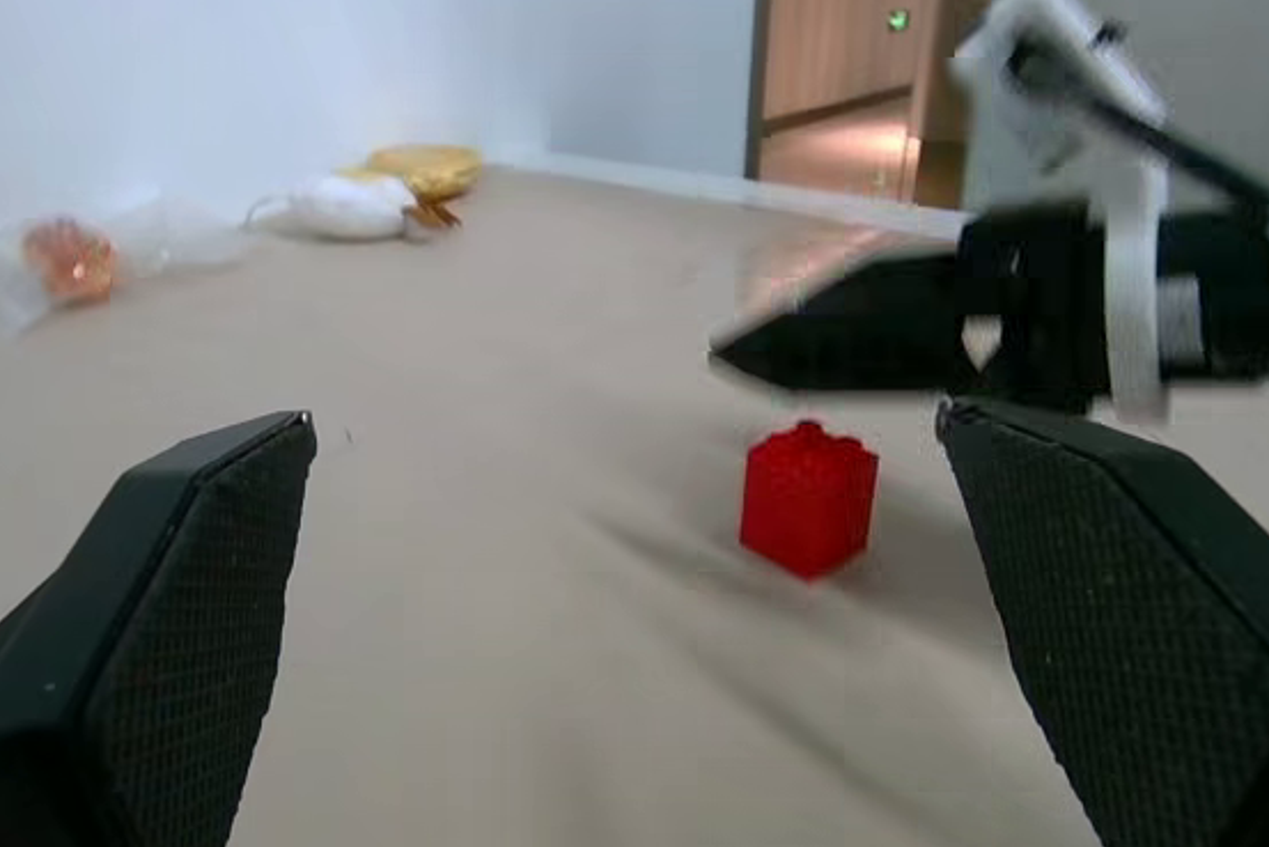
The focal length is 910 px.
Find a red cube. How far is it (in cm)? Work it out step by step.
Position in the image: (808, 478)
Opposite edges: (796, 575), (819, 425)
Apparent span = √((819 − 796)² + (575 − 425)²) = 152 px
Real span ≈ 4.8 cm
Distance = focal length × real span / apparent span = 910 × 4.8 / 152 = 28.7 cm
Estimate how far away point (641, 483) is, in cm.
34.3
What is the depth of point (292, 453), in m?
0.094
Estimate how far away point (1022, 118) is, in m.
0.229
